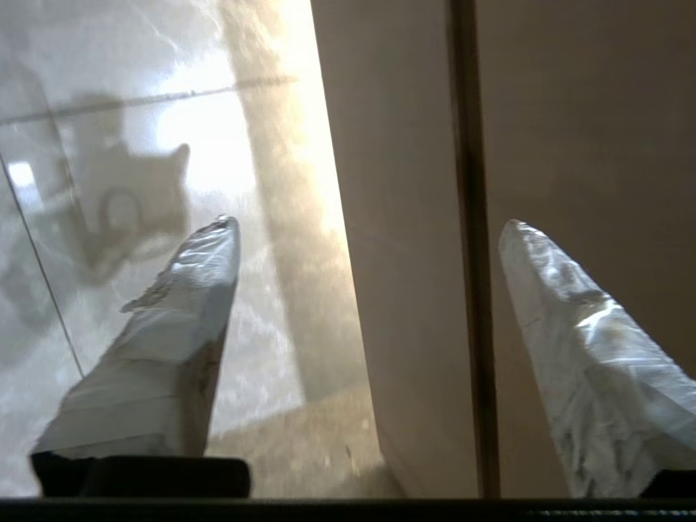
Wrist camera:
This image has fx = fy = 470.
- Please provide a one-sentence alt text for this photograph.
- An open gripper with fingers wrapped in shiny, pale tape is positioned above a glossy tiled floor and a brown panelled surface with a dark gap.
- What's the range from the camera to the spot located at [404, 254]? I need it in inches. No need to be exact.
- 16 in.
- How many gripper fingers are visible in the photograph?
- Two gripper fingers are visible.
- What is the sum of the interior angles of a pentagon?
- 540 degrees
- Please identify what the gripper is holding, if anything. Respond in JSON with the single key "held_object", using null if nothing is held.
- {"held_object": null}
